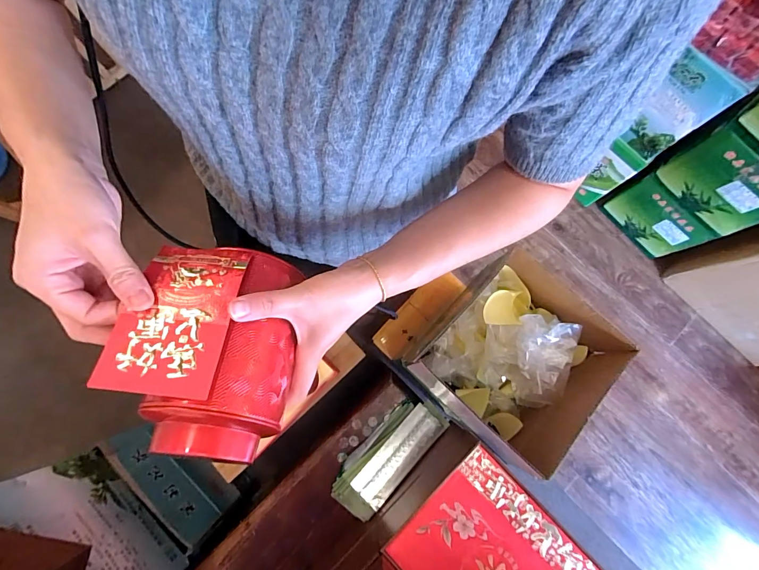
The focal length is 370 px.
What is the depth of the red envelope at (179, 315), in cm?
26.0
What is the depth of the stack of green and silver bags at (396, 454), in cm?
82.7
